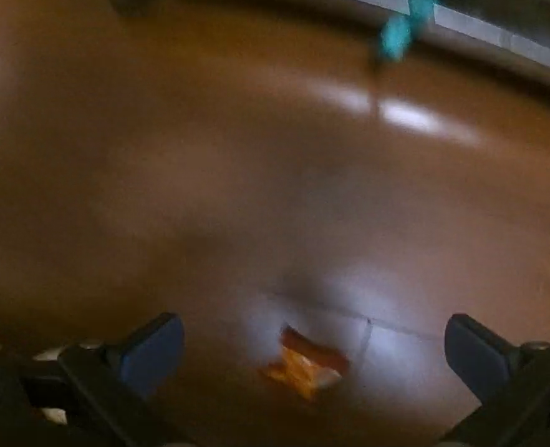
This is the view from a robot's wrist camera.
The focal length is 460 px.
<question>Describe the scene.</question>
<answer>A gripper with two dark padded fingers is held over a shiny brown floor. A small crumpled piece that looks like a wrapper lies between the fingers. Something teal shows at the top edge, and the image is somewhat blurry.</answer>
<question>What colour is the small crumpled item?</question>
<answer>It is orange.</answer>
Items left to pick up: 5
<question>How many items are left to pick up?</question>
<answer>There are 5 items left to pick up.</answer>
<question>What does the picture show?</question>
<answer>It shows a gripper's two fingers above a glossy brown floor with a small crumpled item lying on it.</answer>
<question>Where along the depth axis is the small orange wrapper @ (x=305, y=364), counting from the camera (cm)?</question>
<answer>33.6</answer>
